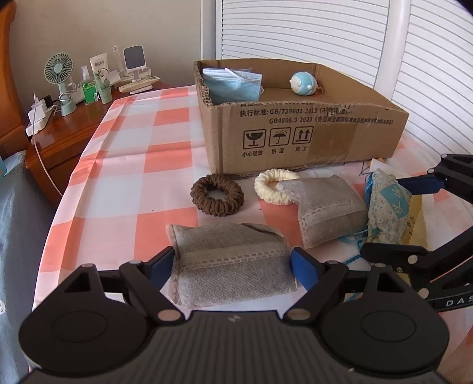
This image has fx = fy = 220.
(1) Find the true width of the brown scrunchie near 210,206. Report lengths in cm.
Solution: 4.6 centimeters
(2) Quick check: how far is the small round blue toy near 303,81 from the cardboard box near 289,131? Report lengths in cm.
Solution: 21.9 centimeters
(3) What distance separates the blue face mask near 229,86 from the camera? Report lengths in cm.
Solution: 27.3 centimeters
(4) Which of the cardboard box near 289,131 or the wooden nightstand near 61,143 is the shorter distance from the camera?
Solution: The cardboard box
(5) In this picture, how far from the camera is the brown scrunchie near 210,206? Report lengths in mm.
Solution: 181 millimeters
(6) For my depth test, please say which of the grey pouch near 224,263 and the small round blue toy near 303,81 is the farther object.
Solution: The small round blue toy
